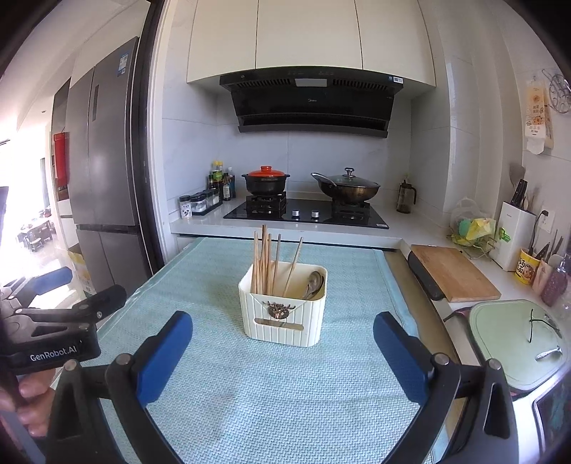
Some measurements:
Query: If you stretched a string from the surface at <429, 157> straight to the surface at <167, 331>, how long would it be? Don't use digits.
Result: One hundred twenty-three centimetres.
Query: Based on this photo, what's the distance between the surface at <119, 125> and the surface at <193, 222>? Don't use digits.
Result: Sixty-six centimetres.
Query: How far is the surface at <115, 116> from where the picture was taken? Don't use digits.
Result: Seventy-one centimetres.
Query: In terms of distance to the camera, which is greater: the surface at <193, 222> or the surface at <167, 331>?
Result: The surface at <193, 222>.
